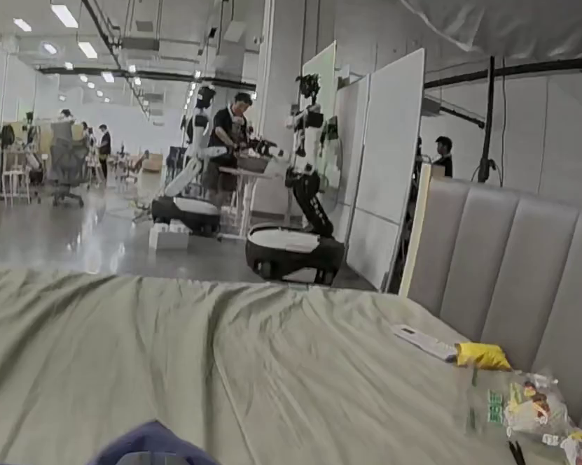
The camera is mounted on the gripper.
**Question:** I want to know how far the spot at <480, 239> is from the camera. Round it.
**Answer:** About 0.9 m.

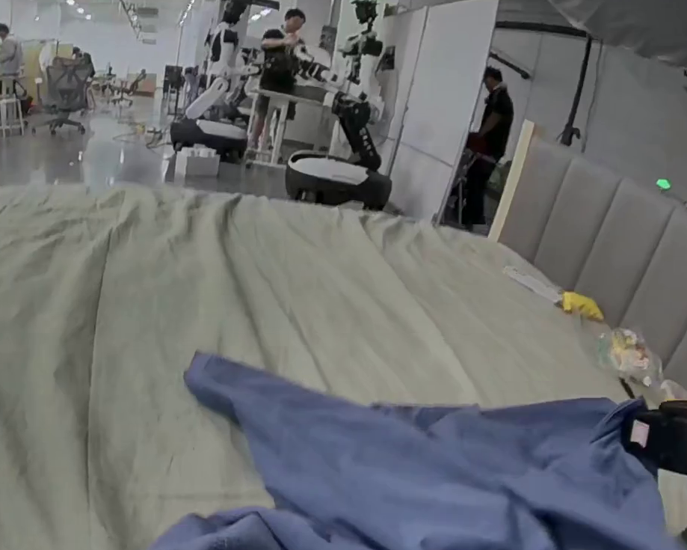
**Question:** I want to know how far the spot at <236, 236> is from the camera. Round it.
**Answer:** About 0.7 m.

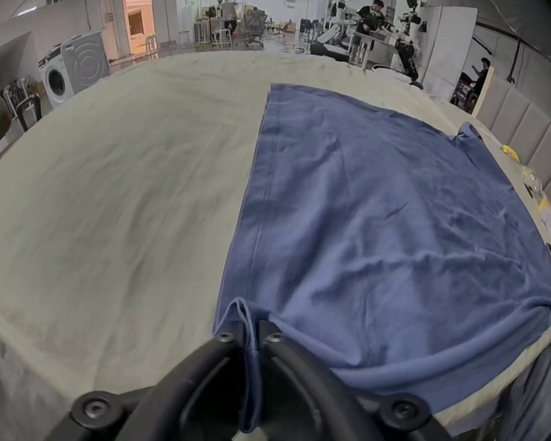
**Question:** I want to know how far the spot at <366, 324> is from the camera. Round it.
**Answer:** About 0.1 m.

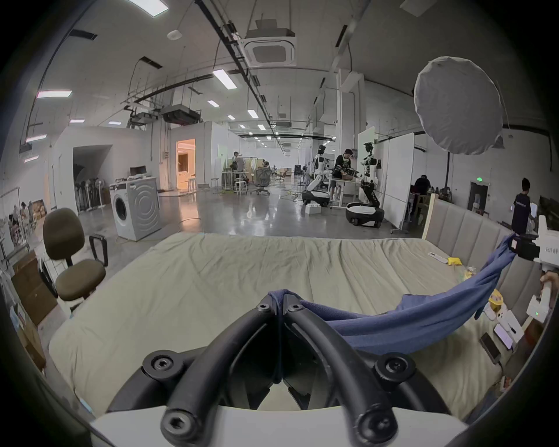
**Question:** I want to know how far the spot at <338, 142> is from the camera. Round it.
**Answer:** About 5.5 m.

